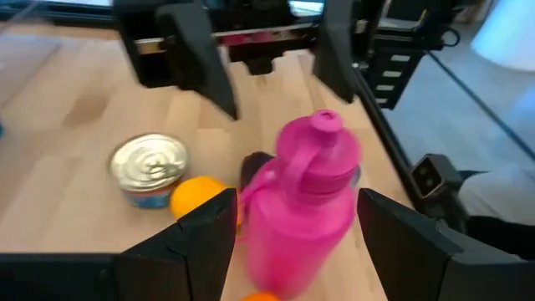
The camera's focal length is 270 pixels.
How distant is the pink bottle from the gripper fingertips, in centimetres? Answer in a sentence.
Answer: The distance from the fingertips to the pink bottle is 4.5 centimetres.
